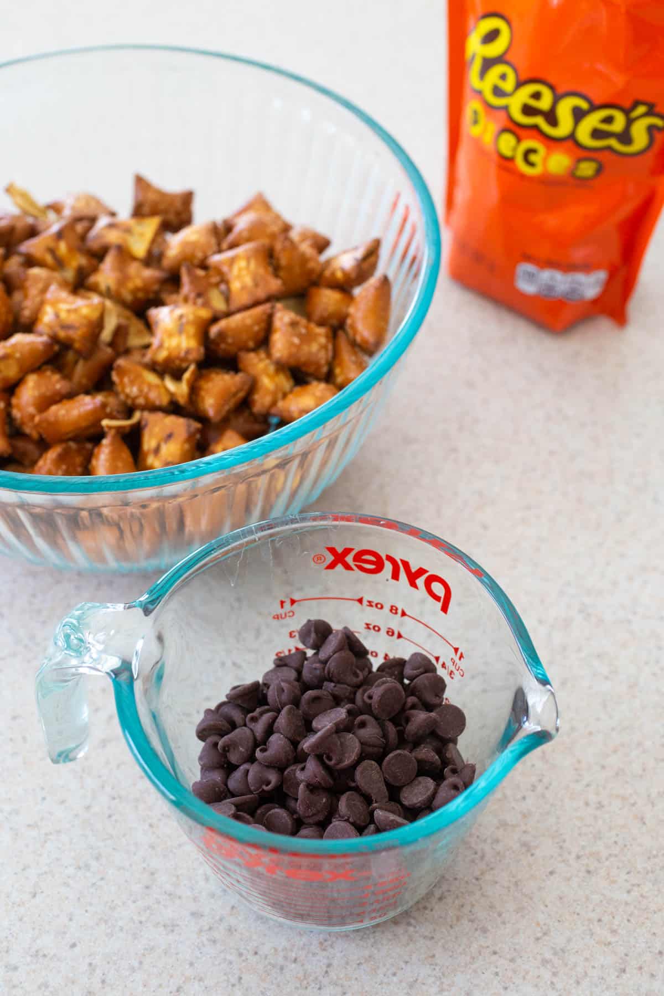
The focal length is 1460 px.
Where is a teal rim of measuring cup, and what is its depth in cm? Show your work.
Position in the image: (299, 844)
Opposite edges: (117, 706), (550, 688)
Span in pixels = √((550 - 117)² + (706 - 688)²) = 433 px
Real span ≈ 10.0 cm
Depth = focal length × real span / span in pixels = 1460 × 10.0 / 433 = 33.7 cm
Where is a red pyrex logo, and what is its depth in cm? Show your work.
Position in the image: (395, 571)
Opposite edges: (326, 549), (451, 591)
Span in pixels = √((451 - 326)² + (591 - 549)²) = 132 px
Real span ≈ 3.6 cm
Depth = focal length × real span / span in pixels = 1460 × 3.6 / 132 = 39.8 cm
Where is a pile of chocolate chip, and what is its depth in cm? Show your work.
Position in the image: (332, 743)
Opposite edges: (199, 757), (464, 727)
Span in pixels = √((464 - 199)² + (757 - 727)²) = 267 px
Real span ≈ 6.6 cm
Depth = focal length × real span / span in pixels = 1460 × 6.6 / 267 = 36.1 cm
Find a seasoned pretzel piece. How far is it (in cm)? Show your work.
Position in the image: (79, 416)
Opposite edges: (39, 429), (123, 403)
Span in pixels = √((123 - 39)² + (429 - 403)²) = 88 px
Real span ≈ 2.6 cm
Depth = focal length × real span / span in pixels = 1460 × 2.6 / 88 = 43.1 cm
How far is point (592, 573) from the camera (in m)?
0.458
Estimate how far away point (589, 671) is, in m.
0.433
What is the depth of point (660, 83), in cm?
44.2
